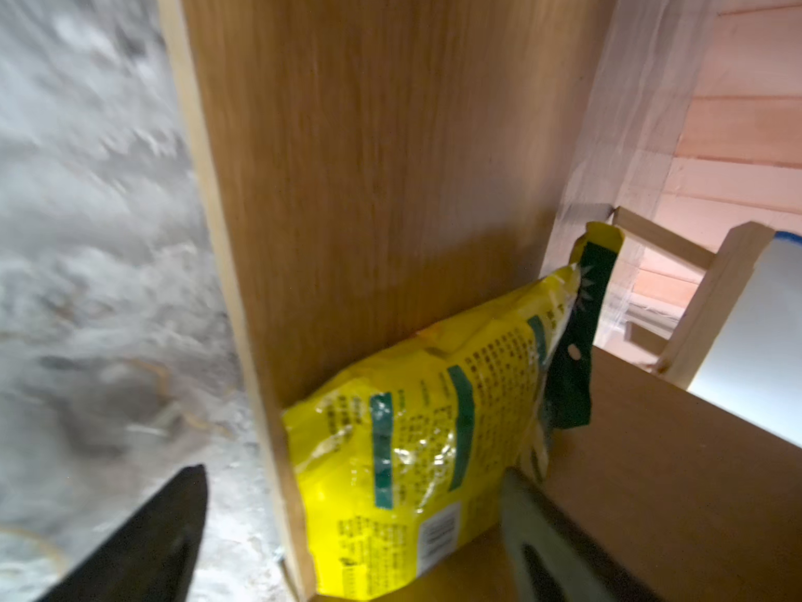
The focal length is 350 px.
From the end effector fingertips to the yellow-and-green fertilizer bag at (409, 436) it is 1.9 centimeters.
